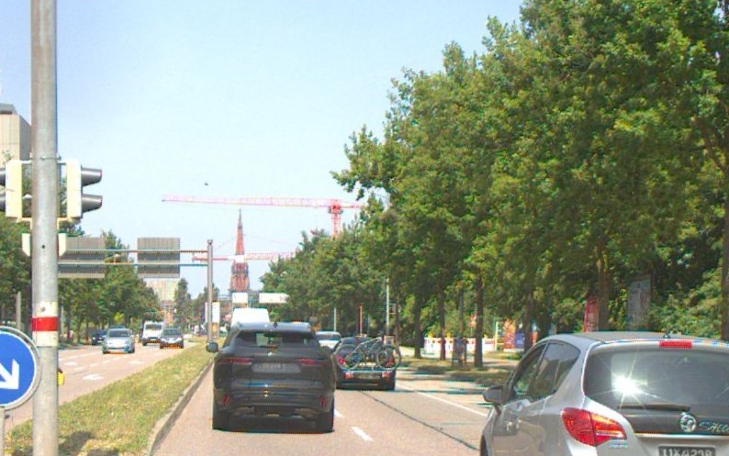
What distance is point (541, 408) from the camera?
401 inches

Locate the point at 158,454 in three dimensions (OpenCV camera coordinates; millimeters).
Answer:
(-2493, 2614, 17752)

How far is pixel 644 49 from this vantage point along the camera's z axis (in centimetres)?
2706

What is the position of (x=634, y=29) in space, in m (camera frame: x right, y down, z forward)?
(4.89, -3.41, 27.41)

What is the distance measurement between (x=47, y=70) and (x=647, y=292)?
149 feet

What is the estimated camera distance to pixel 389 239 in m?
77.4

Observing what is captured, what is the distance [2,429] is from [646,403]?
42.4 feet

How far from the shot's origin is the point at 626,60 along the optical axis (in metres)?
27.5

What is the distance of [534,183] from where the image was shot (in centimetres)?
3654

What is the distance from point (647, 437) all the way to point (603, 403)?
37 cm

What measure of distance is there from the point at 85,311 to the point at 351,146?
4813cm

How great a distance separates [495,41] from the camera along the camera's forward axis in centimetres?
3855

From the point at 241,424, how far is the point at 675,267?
40.5 m

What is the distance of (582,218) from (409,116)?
5130 millimetres

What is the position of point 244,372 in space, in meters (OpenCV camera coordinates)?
(-1.79, 2.05, 21.99)

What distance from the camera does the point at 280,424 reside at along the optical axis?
2421 cm

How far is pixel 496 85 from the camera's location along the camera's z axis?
1512 inches

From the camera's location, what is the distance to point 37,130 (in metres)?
15.7
